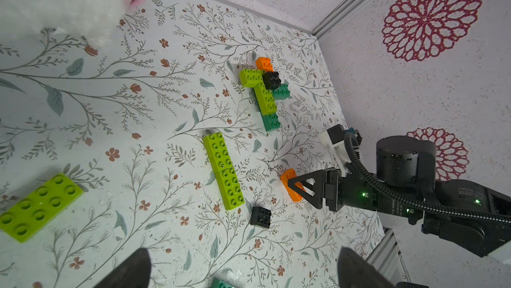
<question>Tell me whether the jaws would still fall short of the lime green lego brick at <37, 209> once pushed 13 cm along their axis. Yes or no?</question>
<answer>No.</answer>
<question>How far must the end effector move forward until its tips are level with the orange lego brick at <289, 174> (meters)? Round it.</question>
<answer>0.32 m.</answer>
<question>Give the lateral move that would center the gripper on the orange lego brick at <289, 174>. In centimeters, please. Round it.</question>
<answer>Right by 10 cm.</answer>
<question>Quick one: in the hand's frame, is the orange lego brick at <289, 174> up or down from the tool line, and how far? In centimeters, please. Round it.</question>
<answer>Down by 17 cm.</answer>
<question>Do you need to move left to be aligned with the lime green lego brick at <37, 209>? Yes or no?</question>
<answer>Yes.</answer>
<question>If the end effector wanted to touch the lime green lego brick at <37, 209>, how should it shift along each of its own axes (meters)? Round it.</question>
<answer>Left by 0.22 m / down by 0.06 m / forward by 0.10 m.</answer>
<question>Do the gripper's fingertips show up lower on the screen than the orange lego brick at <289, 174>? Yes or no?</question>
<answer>Yes.</answer>
